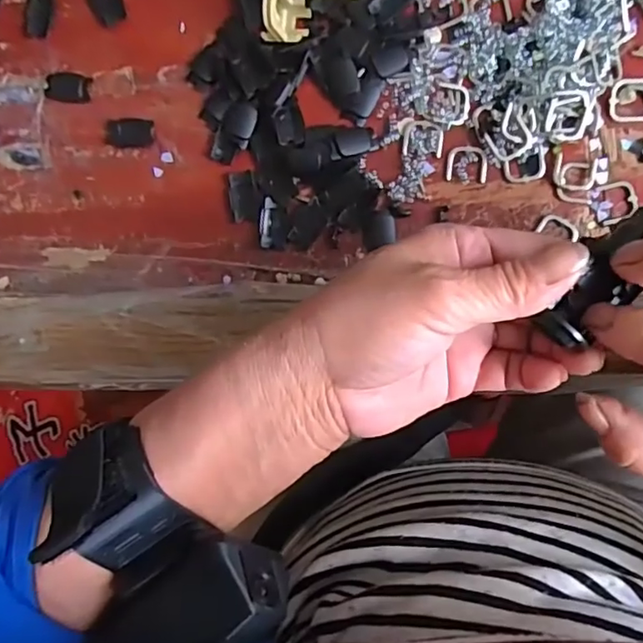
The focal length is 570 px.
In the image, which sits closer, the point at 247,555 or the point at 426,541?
the point at 247,555

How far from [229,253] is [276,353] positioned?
112 millimetres

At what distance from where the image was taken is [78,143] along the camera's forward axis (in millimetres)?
298

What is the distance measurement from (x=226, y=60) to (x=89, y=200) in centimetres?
9.9

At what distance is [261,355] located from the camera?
0.192m

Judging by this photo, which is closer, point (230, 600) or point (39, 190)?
point (230, 600)

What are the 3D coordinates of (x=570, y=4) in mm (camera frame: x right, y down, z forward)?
(113, -143, 255)

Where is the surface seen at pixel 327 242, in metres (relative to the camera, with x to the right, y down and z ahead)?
(0.003, -0.038, 0.280)

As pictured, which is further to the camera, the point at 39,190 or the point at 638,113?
the point at 39,190

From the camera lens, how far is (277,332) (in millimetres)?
193

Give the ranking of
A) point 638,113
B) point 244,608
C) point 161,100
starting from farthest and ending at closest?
1. point 161,100
2. point 638,113
3. point 244,608

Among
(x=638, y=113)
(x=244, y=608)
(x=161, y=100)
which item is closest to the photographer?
(x=244, y=608)

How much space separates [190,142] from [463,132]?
5.28 inches

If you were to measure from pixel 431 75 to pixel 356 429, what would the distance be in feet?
0.570

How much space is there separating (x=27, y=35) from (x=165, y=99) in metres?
0.081

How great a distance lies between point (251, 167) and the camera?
0.283 meters

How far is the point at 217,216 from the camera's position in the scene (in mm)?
288

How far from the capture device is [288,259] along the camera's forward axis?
283mm

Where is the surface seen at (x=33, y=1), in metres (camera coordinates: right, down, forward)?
(-0.145, -0.161, 0.300)

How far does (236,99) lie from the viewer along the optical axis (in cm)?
27.7

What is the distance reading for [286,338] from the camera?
0.190 meters

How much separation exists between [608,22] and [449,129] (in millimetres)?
82

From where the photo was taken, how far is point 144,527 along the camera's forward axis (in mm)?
194
